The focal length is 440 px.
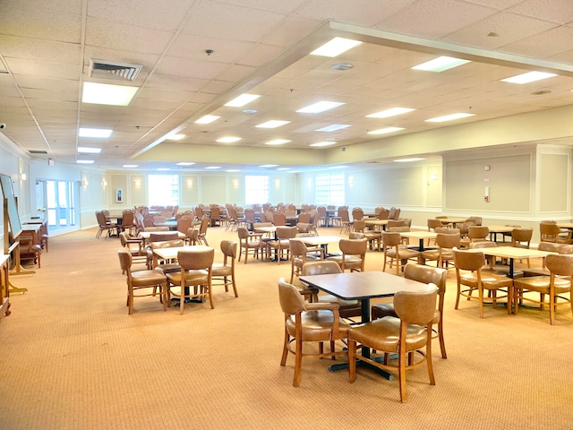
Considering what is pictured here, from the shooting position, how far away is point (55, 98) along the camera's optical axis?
19.9 feet

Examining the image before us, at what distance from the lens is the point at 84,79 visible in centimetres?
518

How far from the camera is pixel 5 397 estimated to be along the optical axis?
3.25m

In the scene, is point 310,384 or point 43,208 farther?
point 43,208

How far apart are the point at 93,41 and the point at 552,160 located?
1082 cm

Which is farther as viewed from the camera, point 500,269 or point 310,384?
point 500,269

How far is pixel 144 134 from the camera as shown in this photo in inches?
388

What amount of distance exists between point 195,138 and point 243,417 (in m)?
10.9

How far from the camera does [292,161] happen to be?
1627 centimetres

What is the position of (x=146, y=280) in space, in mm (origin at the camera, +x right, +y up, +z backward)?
(-1737, -816, -5457)

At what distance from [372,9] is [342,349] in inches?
114

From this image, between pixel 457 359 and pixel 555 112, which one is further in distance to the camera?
pixel 555 112

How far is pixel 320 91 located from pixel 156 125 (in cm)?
352

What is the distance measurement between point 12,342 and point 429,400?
158 inches

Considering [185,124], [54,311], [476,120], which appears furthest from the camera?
[476,120]

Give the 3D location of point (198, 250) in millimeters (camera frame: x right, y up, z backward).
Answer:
(-1136, -456, -5672)

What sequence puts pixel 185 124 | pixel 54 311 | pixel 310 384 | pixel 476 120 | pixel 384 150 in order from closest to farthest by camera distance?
pixel 310 384
pixel 54 311
pixel 185 124
pixel 476 120
pixel 384 150

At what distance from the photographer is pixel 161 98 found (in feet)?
20.9

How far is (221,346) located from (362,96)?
4.95 metres

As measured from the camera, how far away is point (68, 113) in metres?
7.14

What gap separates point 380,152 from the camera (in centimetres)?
1371

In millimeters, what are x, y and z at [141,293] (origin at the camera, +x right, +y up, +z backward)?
(-2224, -1205, -6773)

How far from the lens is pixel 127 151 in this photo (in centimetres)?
1320
